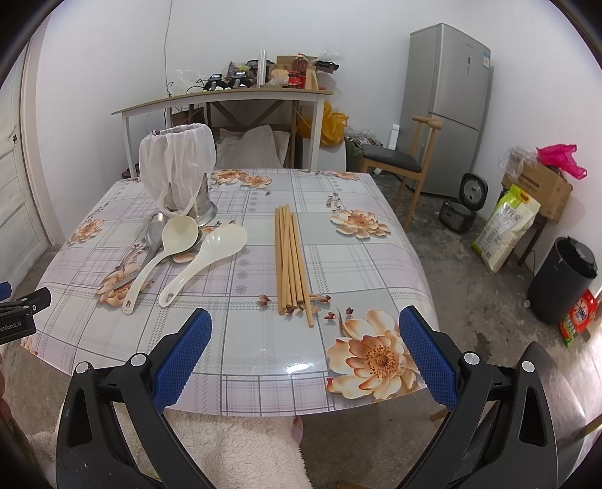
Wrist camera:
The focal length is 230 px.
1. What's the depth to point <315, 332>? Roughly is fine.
About 0.23 meters.
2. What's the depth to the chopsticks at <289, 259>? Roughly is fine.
About 0.31 meters.
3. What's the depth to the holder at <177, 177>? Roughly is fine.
About 0.29 meters.
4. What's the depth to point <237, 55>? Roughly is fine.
About 1.58 meters.
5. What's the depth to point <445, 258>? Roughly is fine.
About 1.15 meters.
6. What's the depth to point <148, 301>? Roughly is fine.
About 0.23 meters.
